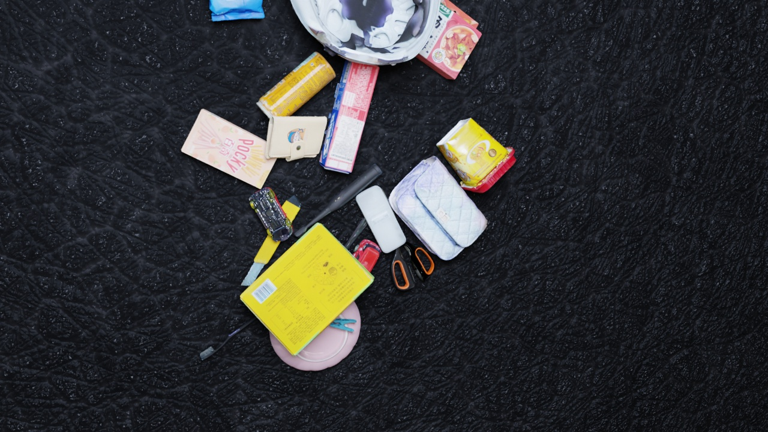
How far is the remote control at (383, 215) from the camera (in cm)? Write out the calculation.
Edge pixels: (366, 189), (396, 249)
Real size parallel to the image plane ≈ 13.5 cm
Apparent size = √((396 - 366)² + (249 - 189)²) = 67 px
Focal length ≈ 550 px
Distance = focal length · real size / apparent size = 550 · 13.5 / 67 = 110.8 cm
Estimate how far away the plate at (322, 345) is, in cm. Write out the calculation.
Edge pixels: (274, 350), (361, 318)
Real size parallel to the image plane ≈ 19.0 cm
Apparent size = √((361 - 274)² + (350 - 318)²) = 93 px
Distance = focal length · real size / apparent size = 550 · 19.0 / 93 = 112.4 cm
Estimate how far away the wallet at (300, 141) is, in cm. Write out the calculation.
Edge pixels: (266, 138), (323, 138)
Real size parallel to the image plane ≈ 10.4 cm
Apparent size = 323 - 266 = 57 px
Distance = focal length · real size / apparent size = 550 · 10.4 / 57 = 100.4 cm
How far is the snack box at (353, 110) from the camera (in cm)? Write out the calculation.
Edge pixels: (361, 63), (332, 171)
Real size parallel to the image plane ≈ 20.9 cm
Apparent size = √((361 - 332)² + (171 - 63)²) = 112 px
Distance = focal length · real size / apparent size = 550 · 20.9 / 112 = 102.6 cm
